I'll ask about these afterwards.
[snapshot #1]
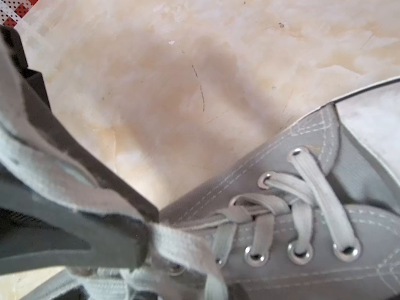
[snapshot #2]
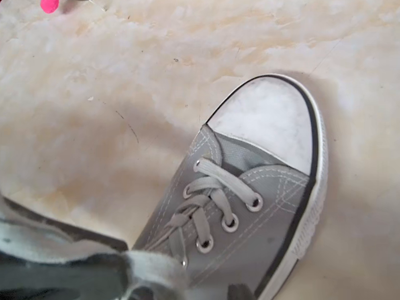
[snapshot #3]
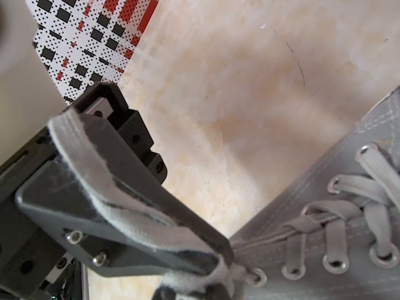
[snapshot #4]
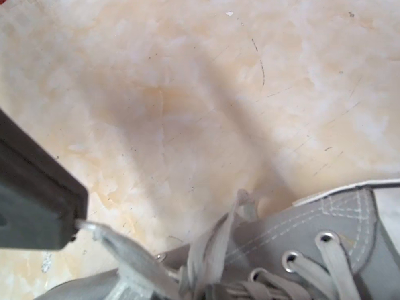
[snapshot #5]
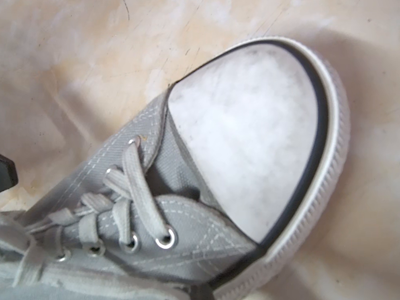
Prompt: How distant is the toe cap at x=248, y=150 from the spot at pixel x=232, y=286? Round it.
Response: 5 centimetres.

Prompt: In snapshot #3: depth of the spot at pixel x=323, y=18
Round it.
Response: 21 centimetres.

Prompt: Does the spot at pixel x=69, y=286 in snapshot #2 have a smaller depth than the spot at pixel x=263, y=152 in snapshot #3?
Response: Yep.

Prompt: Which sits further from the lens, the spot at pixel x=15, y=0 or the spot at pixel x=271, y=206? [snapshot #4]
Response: The spot at pixel x=15, y=0.

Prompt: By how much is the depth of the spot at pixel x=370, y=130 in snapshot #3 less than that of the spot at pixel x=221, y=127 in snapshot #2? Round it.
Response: 5 centimetres.

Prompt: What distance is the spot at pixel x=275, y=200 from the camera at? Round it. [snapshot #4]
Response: 17 centimetres.

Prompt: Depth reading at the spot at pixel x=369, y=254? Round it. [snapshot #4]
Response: 11 centimetres.

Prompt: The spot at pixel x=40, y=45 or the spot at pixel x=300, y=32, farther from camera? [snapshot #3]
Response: The spot at pixel x=40, y=45.

